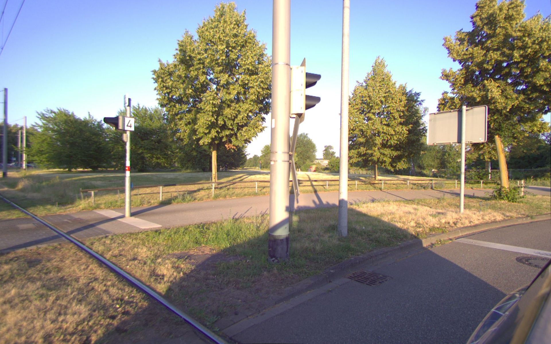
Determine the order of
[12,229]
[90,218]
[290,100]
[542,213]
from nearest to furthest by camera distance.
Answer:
1. [290,100]
2. [12,229]
3. [90,218]
4. [542,213]

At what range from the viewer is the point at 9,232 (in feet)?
21.0

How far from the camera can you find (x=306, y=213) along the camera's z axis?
863 centimetres

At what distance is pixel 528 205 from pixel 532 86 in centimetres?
473

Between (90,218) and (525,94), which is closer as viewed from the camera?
(90,218)

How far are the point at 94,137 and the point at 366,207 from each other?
42.4 metres

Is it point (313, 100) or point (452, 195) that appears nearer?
point (313, 100)

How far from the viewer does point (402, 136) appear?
1912 cm

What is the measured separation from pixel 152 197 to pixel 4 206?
4.92 metres

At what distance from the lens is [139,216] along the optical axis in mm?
8358

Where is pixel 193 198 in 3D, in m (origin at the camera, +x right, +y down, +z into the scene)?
(-3.30, 1.20, 12.06)

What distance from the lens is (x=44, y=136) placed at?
3834 cm

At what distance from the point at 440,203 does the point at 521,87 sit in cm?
644

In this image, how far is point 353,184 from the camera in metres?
20.4

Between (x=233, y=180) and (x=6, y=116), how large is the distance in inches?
1184

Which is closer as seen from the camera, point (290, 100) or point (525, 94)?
point (290, 100)

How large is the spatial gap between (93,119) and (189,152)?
15762mm

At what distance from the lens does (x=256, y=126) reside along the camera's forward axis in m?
15.0

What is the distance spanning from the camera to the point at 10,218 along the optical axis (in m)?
8.21

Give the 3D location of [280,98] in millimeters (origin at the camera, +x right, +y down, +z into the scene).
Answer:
(132, -1058, 4455)

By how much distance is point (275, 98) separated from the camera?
4.50 meters

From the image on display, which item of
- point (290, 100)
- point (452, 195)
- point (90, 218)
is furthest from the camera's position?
point (452, 195)

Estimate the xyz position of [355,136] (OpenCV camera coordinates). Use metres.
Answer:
(6.38, -2.36, 21.77)
